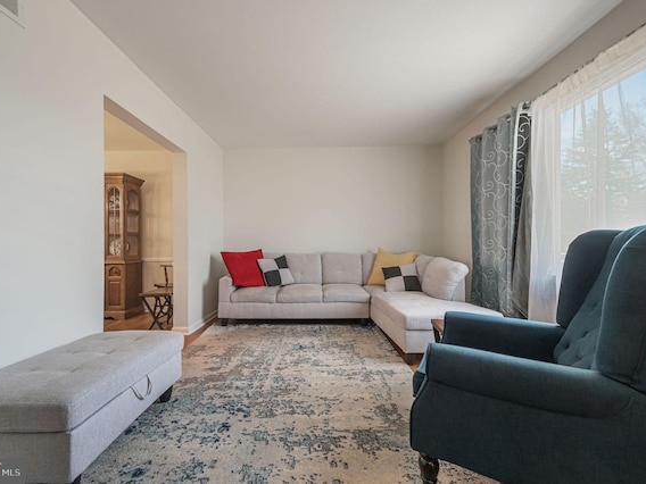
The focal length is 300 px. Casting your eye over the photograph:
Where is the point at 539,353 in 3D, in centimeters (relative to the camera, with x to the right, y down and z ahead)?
(103, 53, 147)

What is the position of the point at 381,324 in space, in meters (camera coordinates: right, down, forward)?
(0.63, 0.90, 3.27)

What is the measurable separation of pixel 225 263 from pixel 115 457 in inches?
105

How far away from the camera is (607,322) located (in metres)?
0.95

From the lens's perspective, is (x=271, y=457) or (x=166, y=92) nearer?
(x=271, y=457)

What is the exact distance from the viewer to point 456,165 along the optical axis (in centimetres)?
413

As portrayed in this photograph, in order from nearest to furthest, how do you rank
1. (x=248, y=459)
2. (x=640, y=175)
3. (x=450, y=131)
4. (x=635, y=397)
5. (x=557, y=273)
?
(x=635, y=397)
(x=248, y=459)
(x=640, y=175)
(x=557, y=273)
(x=450, y=131)

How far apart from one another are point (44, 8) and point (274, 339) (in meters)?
3.02

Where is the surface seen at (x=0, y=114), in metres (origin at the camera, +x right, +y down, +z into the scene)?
(-1.54, -0.61, 1.36)

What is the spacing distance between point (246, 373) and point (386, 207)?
3.19 m

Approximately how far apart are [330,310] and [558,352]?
2552 millimetres

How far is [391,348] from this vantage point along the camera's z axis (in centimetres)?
296

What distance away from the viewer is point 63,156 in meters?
1.71

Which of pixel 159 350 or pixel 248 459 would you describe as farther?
pixel 159 350

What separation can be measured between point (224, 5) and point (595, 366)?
2427 mm

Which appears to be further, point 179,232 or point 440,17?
point 179,232

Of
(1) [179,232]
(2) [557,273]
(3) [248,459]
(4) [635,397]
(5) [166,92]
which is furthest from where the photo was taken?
(1) [179,232]

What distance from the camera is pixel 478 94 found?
2994 mm

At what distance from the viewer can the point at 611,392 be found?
34.5 inches

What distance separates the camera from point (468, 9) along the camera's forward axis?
184cm

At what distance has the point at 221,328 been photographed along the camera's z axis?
11.7ft

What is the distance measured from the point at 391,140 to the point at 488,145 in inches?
61.8

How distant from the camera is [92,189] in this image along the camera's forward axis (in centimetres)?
194
